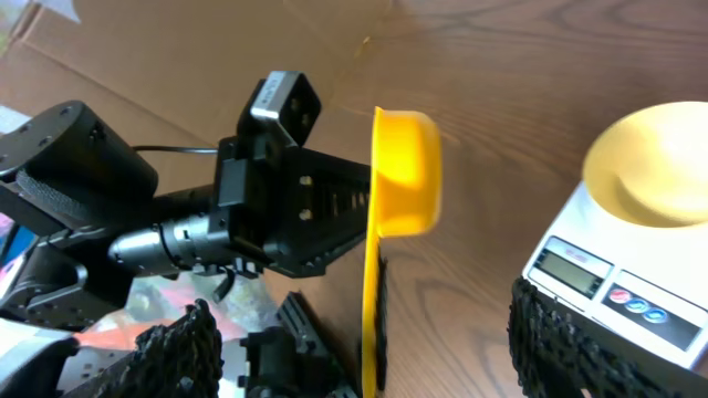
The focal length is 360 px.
In image terms, the vertical direction the yellow scoop at pixel x=406, y=169 must move to reach the scale at pixel x=617, y=263 is down.
Moving the scale at pixel x=617, y=263 over to the yellow scoop at pixel x=406, y=169 requires a horizontal shift in the frame to the left.
the depth move for the scale at pixel x=617, y=263 to reach the yellow scoop at pixel x=406, y=169, relative to the camera, is closer
